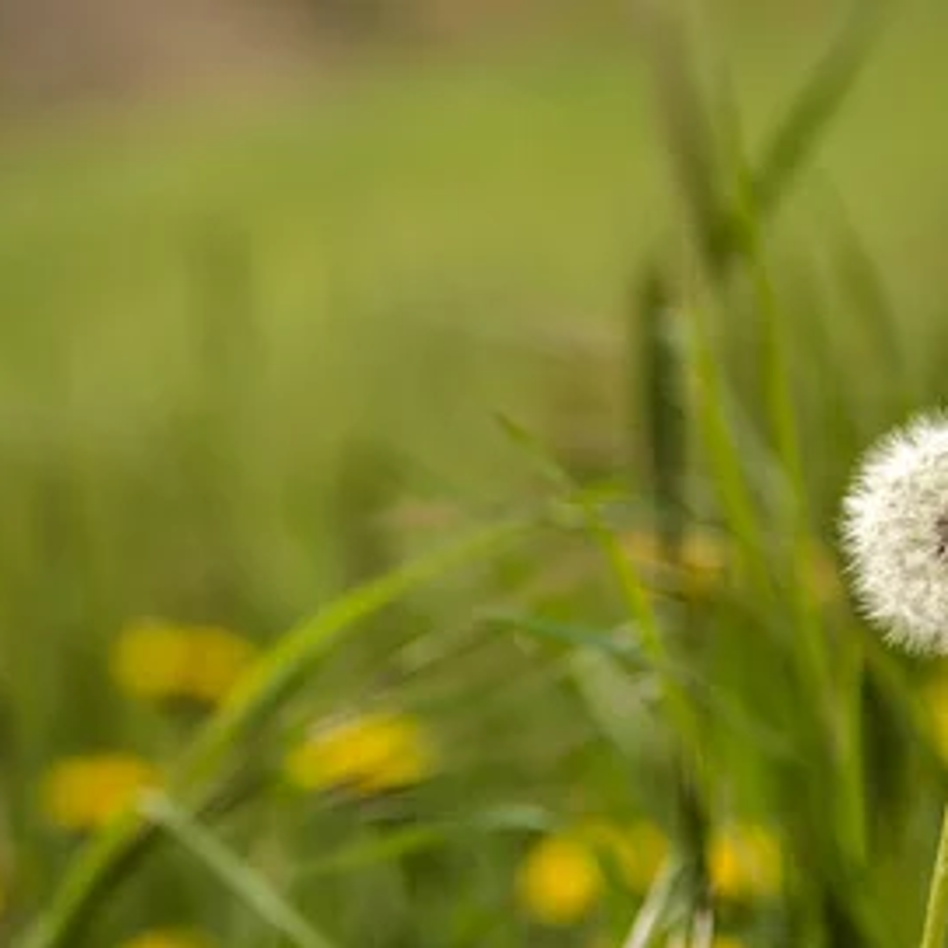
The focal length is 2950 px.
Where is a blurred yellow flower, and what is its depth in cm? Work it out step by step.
Position in the image: (180, 662)
Edges: (113, 662), (257, 659)
Size in the image = √((257 − 113)² + (662 − 659)²) = 144 px
True size ≈ 4.2 cm
Depth = focal length × true size / size in the image = 2950 × 4.2 / 144 = 86.0 cm
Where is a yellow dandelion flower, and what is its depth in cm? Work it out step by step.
Position in the image: (362, 757)
Edges: (288, 764), (432, 746)
Size in the image = √((432 − 288)² + (764 − 746)²) = 145 px
True size ≈ 3.5 cm
Depth = focal length × true size / size in the image = 2950 × 3.5 / 145 = 71.2 cm
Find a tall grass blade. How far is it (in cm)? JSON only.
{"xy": [134, 844], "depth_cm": 51.9}
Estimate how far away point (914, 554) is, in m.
0.395
